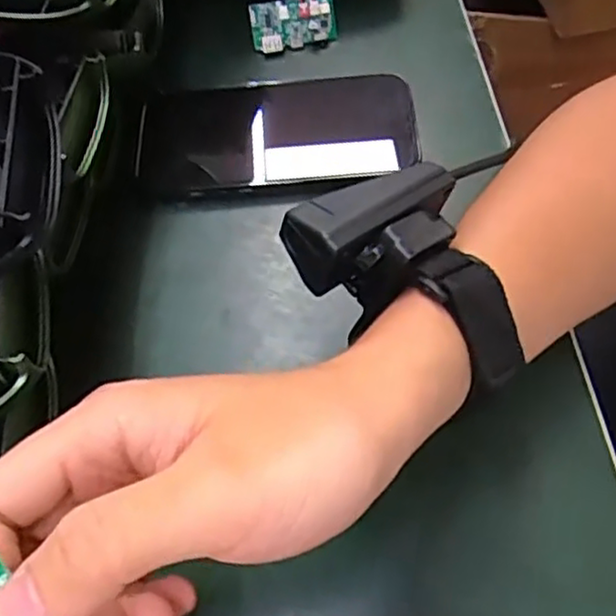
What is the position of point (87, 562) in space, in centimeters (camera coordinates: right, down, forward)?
(-5.0, 5.7, 16.4)

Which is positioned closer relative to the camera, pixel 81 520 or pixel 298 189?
pixel 81 520

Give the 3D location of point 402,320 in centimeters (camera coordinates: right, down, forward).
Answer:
(3.3, 0.4, 23.6)

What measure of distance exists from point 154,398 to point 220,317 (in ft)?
0.482

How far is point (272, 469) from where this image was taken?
18.2 centimetres

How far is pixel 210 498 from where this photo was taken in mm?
174

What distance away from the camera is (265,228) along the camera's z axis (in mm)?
371

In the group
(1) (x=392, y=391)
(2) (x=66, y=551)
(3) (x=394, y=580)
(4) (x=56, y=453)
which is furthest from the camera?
(3) (x=394, y=580)

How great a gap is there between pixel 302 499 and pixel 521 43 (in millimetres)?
658

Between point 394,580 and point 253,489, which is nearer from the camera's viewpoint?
point 253,489

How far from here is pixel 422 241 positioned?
25.2 centimetres

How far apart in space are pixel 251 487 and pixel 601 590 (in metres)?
0.181

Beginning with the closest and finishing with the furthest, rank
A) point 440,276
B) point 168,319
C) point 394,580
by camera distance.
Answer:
point 440,276 < point 394,580 < point 168,319

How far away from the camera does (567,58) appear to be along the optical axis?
0.706 meters

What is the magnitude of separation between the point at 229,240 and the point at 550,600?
223 mm

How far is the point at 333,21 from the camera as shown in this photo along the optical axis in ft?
1.399

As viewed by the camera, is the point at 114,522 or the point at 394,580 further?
the point at 394,580

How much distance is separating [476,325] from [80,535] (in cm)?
14.3

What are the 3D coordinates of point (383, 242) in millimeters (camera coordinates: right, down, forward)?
(28, -25, 249)

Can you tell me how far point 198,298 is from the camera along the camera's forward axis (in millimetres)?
351

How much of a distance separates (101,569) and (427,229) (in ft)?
0.518

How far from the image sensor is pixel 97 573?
0.164 meters

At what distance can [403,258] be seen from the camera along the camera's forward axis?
0.804 feet
